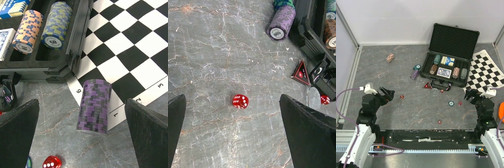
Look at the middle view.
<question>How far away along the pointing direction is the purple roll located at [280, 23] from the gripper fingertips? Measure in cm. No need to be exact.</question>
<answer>19</answer>
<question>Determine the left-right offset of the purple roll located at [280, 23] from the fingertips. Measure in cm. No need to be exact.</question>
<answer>9 right</answer>
